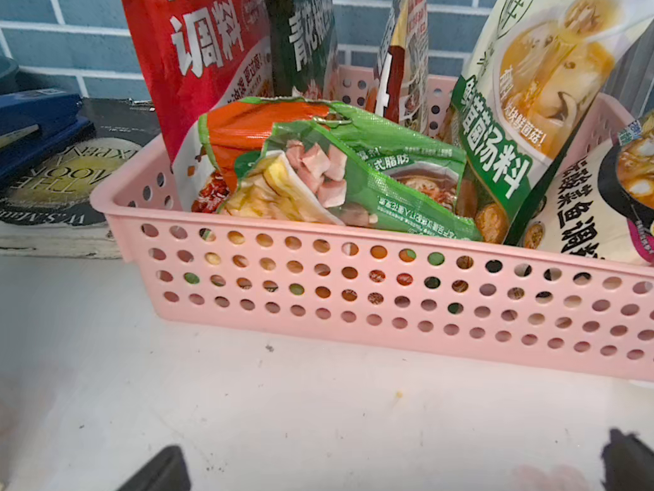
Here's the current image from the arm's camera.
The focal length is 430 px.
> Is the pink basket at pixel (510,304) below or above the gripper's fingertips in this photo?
above
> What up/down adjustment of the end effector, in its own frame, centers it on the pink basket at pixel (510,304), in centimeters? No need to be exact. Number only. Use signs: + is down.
5
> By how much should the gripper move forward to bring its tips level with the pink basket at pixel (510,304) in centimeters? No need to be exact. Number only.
12
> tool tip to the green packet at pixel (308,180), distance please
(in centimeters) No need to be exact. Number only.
12
